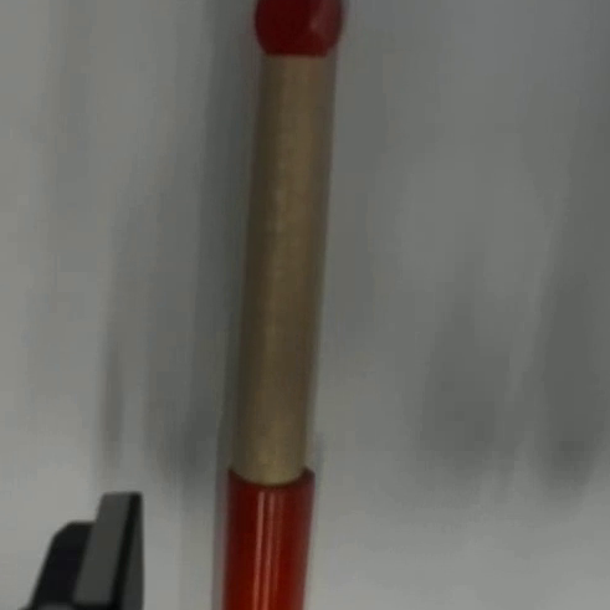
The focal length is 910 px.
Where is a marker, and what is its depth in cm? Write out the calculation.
Location: (268, 475)
Edges: (240, 331), (317, 335)
Apparent span = sqrt((317 - 240)**2 + (335 - 331)**2) = 77 px
Real span ~ 1.4 cm
Depth = focal length * real span / apparent span = 910 * 1.4 / 77 = 16.5 cm
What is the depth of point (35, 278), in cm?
17.1
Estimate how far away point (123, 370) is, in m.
0.18
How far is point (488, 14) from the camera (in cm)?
15.4
